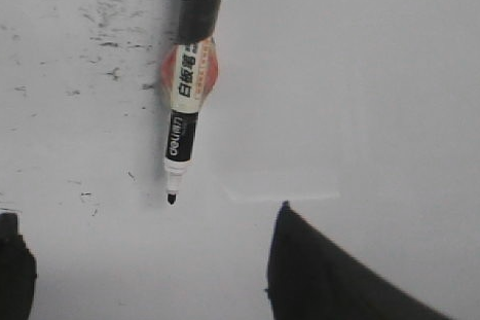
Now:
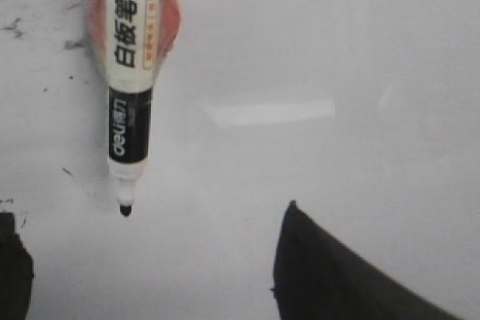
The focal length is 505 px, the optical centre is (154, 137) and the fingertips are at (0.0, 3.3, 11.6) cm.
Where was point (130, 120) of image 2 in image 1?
[183, 131]
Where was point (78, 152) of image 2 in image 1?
[141, 161]
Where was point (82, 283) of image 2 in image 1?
[130, 267]
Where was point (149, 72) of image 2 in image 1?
[198, 101]
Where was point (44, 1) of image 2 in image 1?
[134, 58]
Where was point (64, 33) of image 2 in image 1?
[143, 78]
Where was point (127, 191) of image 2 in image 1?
[175, 184]
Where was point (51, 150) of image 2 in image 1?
[123, 158]
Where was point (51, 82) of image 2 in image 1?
[131, 110]
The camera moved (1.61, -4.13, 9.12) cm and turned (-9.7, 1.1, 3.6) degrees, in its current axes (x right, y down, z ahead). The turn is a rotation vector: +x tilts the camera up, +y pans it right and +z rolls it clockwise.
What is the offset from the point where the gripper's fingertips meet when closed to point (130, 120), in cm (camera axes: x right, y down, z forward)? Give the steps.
In image 1: (183, 131)
Lens distortion: small
With the camera's turn undone = (183, 131) rotated by (9.7, -1.1, -3.6) degrees = (171, 43)
Parallax in y = 43 - 120 = -77 px
Pixels from centre = 43 - 137 = -94 px
Depth = (focal length · move down - pixels from centre · move ahead) / parallax = (505 · (-4.13) - (-94) · 9.12) / (-77) = (-2085.65 - (-857.28)) / (-77) = -1228.37 / (-77) = 16.0 cm
Right of the camera = (x - centre x) · depth / focal length = (130 - 154) · 16.0 / 505 = -0.8 cm
Down from the camera = (y - centre y) · depth / focal length = (120 - 137) · 16.0 / 505 = -0.5 cm
Offset = (right, down, depth) - fingertips = (-0.8, -0.5, 16.0) - (0.0, 3.3, 11.6) = (-0.8, -3.8, 4.4) cm
If I closed now, would that point be between the fingertips? no
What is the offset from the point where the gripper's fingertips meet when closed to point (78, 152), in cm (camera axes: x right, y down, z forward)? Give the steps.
In image 1: (141, 161)
Lens distortion: small
With the camera's turn undone = (141, 161) rotated by (9.7, -1.1, -3.6) degrees = (130, 76)
Parallax in y = 76 - 152 = -76 px
Pixels from centre = 76 - 137 = -61 px
Depth = (focal length · move down - pixels from centre · move ahead) / parallax = (505 · (-4.13) - (-61) · 9.12) / (-76) = (-2085.65 - (-556.32)) / (-76) = -1529.33 / (-76) = 20.1 cm
Right of the camera = (x - centre x) · depth / focal length = (78 - 154) · 20.1 / 505 = -3.0 cm
Down from the camera = (y - centre y) · depth / focal length = (152 - 137) · 20.1 / 505 = 0.6 cm
Offset = (right, down, depth) - fingertips = (-3.0, 0.6, 20.1) - (0.0, 3.3, 11.6) = (-3.0, -2.7, 8.5) cm
If I closed now, would that point be between the fingertips? no
